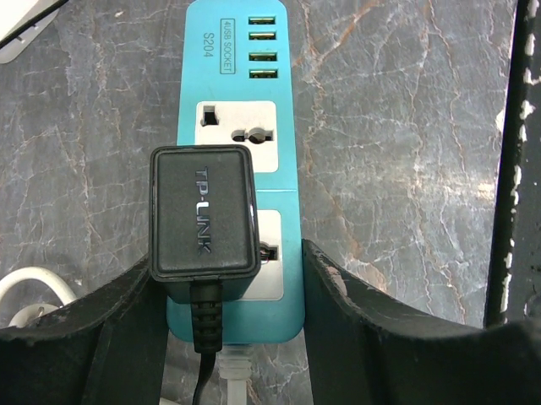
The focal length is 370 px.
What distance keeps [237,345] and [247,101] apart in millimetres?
97

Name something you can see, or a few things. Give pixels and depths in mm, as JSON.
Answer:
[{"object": "teal socket strip", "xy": [237, 75], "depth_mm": 158}]

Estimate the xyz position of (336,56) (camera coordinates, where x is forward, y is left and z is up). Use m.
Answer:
(0.203, -0.035, 0.080)

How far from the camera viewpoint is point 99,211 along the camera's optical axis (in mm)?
208

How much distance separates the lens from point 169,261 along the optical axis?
0.268 ft

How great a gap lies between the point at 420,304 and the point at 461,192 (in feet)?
0.191

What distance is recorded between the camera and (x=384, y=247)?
7.37 inches

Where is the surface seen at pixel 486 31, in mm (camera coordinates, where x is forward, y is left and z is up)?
(195, -110, 88)

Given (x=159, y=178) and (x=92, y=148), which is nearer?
(x=159, y=178)

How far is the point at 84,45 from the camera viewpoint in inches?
8.86

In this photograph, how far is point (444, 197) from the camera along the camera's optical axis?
187mm

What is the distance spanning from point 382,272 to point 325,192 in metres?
0.049

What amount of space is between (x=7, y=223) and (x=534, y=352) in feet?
0.855

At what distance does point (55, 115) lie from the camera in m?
0.221

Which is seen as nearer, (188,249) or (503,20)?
(188,249)

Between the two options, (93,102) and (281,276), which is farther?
(93,102)

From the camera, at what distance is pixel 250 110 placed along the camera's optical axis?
0.501 feet

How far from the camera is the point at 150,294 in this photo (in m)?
0.101
